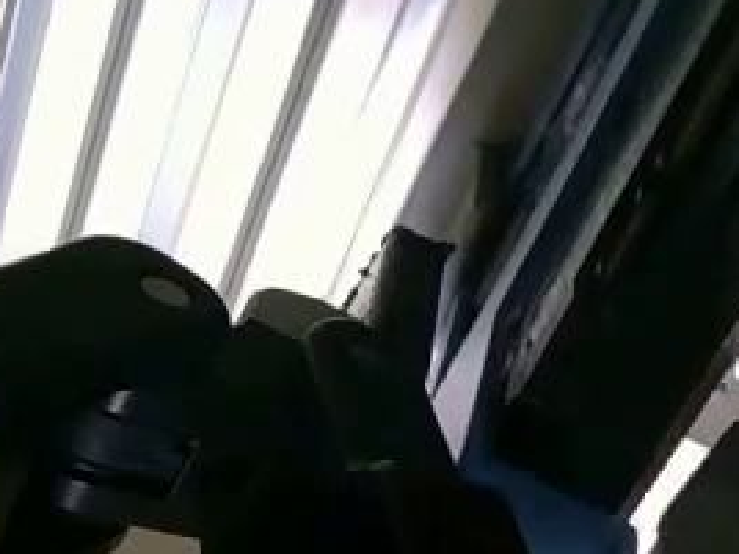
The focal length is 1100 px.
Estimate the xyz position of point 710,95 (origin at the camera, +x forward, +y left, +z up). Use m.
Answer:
(0.097, -0.030, 0.016)

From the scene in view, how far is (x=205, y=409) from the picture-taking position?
4.13 inches

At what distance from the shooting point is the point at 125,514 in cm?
10.1

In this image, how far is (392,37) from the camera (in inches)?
9.86

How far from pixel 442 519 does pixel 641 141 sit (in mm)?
41

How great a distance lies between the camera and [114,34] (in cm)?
26.1

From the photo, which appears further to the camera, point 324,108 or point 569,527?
point 324,108

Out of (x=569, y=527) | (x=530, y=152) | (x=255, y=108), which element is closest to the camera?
(x=569, y=527)

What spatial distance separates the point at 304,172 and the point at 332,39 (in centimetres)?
3.2

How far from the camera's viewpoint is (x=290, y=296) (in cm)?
13.4

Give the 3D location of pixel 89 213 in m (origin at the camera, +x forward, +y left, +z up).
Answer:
(0.281, 0.067, 0.014)

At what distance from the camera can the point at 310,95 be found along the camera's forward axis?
10.20 inches

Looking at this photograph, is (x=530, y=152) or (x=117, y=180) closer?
(x=530, y=152)

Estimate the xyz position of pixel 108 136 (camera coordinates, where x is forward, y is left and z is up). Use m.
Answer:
(0.271, 0.059, 0.032)

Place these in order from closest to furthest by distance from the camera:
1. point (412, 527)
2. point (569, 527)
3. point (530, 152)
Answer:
point (412, 527) < point (569, 527) < point (530, 152)

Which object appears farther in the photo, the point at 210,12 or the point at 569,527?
the point at 210,12

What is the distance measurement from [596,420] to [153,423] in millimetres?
43

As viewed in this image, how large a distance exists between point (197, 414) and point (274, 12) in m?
0.164

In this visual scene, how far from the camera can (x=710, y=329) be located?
10.3 centimetres

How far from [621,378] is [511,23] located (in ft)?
0.496

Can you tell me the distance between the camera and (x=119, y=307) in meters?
0.103

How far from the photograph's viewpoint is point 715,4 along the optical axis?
0.322ft
